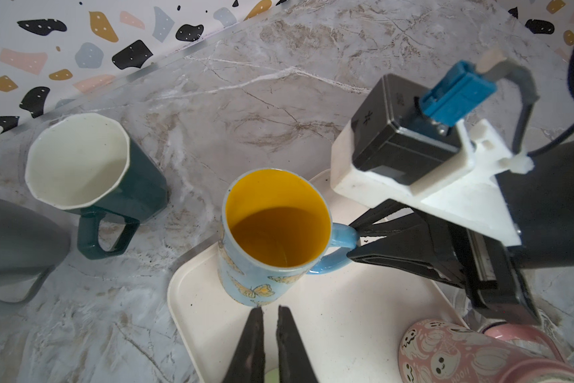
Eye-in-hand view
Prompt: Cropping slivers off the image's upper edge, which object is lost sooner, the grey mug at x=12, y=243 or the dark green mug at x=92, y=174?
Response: the dark green mug

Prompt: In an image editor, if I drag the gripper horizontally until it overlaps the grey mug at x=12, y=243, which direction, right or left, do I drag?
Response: left

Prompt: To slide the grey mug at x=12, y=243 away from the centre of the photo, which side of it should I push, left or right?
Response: right

